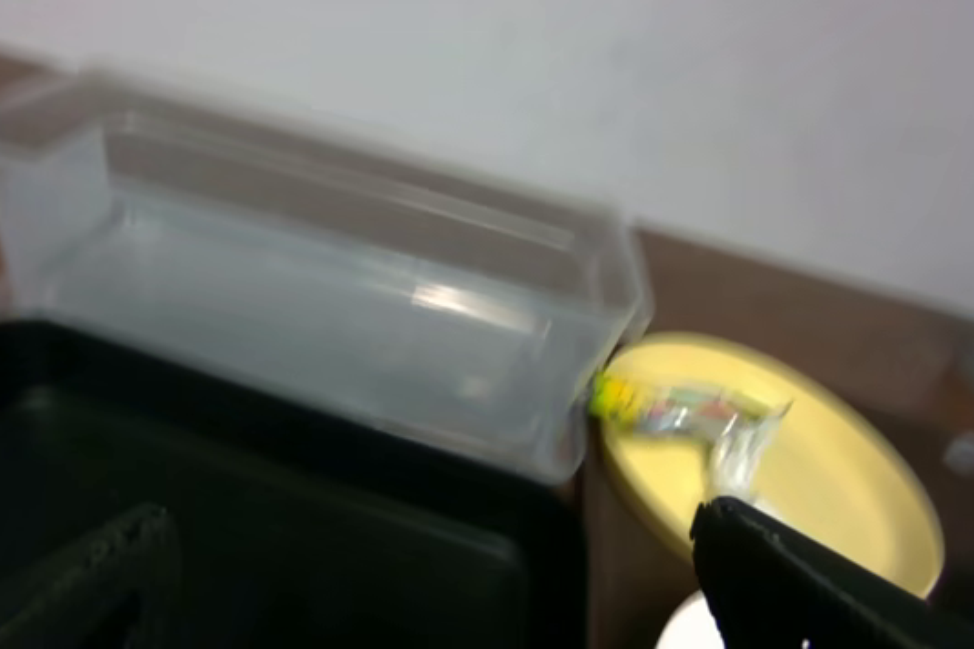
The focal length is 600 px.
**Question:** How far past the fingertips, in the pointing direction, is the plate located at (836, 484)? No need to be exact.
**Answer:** 8 inches

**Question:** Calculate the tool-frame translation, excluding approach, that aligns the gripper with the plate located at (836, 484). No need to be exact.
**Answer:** Right: 9 inches, down: 6 inches

